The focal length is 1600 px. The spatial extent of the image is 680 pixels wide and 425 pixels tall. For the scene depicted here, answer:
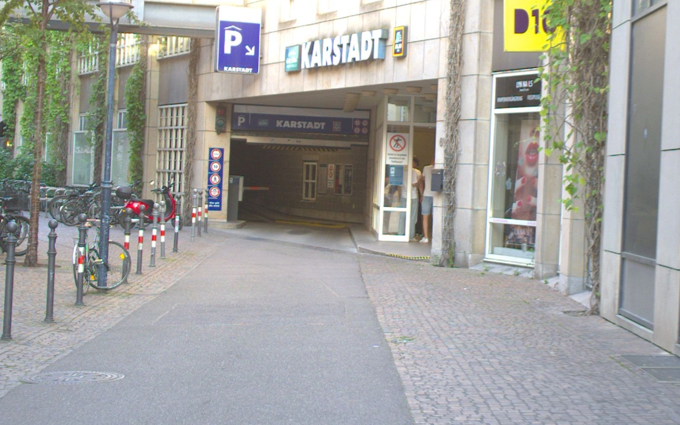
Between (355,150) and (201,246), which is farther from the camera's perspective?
(355,150)

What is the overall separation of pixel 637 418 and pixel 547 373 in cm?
226

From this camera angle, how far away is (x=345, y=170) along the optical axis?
152ft

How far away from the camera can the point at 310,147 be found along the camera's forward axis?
4226 cm

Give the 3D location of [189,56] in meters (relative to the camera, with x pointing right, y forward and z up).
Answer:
(-4.24, 44.81, 4.37)

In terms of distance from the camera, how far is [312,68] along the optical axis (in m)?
34.6

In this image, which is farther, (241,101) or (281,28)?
(241,101)

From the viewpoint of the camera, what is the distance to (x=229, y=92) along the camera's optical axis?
40167 mm

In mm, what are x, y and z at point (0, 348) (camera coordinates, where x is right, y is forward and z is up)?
(-2955, 13894, -1175)

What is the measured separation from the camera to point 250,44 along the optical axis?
3654 centimetres

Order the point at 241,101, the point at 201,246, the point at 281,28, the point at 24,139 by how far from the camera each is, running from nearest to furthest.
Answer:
1. the point at 201,246
2. the point at 281,28
3. the point at 241,101
4. the point at 24,139

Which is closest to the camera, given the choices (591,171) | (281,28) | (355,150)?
(591,171)

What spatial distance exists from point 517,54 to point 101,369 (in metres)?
15.1

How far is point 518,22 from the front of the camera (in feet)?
86.4

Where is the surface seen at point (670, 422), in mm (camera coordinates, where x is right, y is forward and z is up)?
(2046, 9886, -1294)

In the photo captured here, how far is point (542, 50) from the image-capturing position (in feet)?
69.4

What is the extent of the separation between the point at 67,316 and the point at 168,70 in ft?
98.1

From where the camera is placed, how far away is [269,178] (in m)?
52.6

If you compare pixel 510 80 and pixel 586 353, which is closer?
pixel 586 353

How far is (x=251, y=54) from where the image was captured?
120ft

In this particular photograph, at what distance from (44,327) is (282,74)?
21092 mm

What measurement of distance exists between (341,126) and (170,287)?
19.3 m

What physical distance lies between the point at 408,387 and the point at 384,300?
8041mm
